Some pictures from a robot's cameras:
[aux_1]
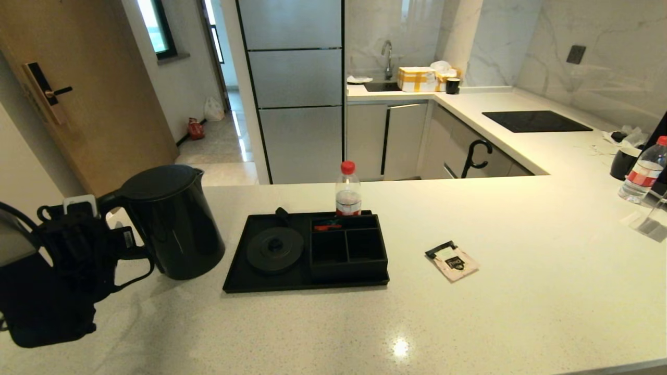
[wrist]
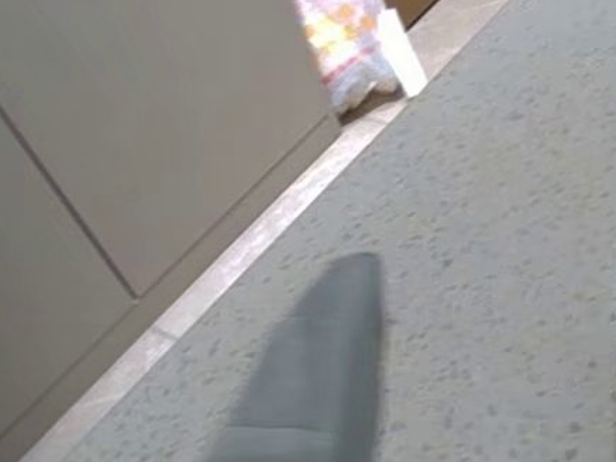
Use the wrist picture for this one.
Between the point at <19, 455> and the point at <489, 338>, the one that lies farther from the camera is the point at <19, 455>.
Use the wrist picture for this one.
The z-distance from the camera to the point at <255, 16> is 1.69 m.
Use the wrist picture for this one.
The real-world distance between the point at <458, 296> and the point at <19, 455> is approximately 1.33 m.
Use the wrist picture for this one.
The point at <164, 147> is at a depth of 1.60 m.
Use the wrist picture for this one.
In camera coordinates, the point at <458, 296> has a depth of 0.31 m.
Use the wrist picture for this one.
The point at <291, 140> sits 1.81 m from the camera.
